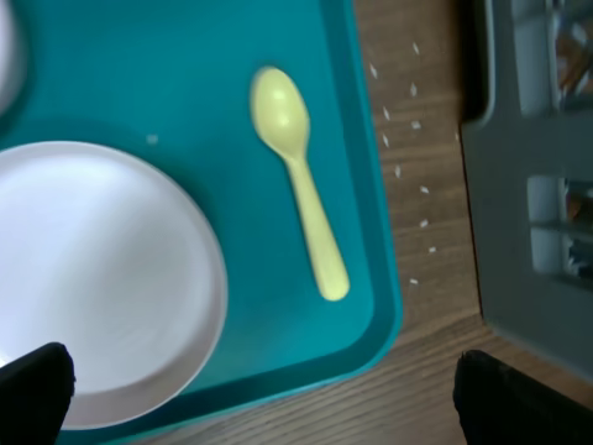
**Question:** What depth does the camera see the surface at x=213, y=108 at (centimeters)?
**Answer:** Approximately 25.3 centimeters.

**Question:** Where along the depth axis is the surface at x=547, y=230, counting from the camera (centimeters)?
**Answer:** Depth: 24.5 centimeters.

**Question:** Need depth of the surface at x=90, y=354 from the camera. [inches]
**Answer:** About 10.4 inches from the camera.

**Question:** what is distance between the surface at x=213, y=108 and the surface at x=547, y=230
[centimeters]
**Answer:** Around 21.5 centimeters.

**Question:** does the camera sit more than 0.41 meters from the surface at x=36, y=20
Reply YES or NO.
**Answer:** NO.

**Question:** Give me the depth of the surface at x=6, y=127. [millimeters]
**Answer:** 230 millimeters or so.

